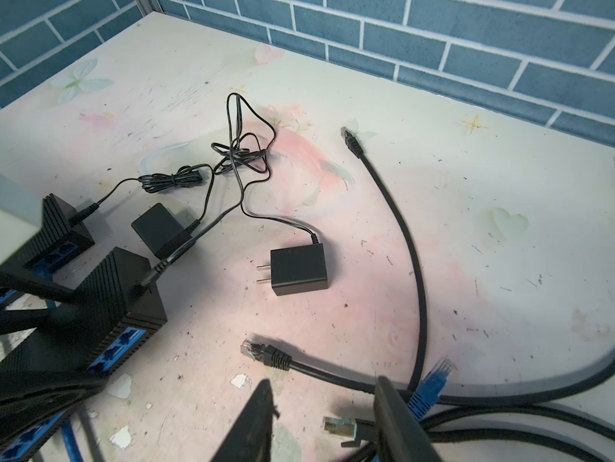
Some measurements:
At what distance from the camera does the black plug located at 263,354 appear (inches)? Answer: Somewhere near 8.2 inches.
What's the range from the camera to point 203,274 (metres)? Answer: 0.263 metres from the camera.
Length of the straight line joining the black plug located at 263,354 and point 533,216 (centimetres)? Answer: Around 29.2 centimetres.
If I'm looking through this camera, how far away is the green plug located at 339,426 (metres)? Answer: The camera is 0.183 metres from the green plug located at 339,426.
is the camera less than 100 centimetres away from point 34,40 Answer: yes
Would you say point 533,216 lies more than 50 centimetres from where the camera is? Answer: no
